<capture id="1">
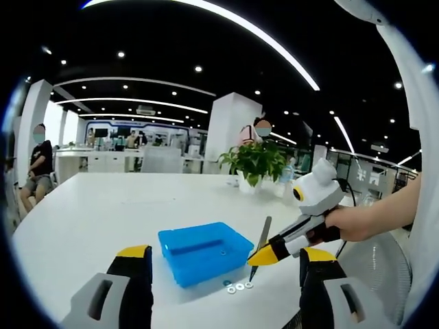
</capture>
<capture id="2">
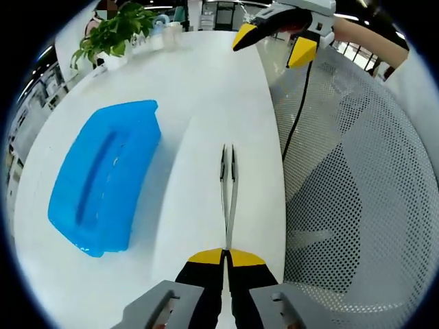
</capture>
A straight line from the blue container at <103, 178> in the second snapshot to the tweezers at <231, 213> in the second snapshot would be 0.17 m long.
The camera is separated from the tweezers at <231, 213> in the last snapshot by 0.14 m.
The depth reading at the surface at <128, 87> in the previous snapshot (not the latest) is 2.75 m.
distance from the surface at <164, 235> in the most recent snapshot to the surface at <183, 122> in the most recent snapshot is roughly 0.15 m
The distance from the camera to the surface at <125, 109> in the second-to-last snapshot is 3.81 m.
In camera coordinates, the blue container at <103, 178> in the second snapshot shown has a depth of 0.14 m.
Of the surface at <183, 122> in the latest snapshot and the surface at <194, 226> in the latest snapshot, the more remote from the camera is the surface at <183, 122> in the latest snapshot.
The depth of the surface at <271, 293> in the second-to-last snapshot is 0.20 m.
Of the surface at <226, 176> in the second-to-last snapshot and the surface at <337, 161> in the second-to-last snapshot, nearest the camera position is the surface at <226, 176> in the second-to-last snapshot.
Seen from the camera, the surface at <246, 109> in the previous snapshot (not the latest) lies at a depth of 3.22 m.
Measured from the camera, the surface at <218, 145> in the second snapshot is 0.18 m away.
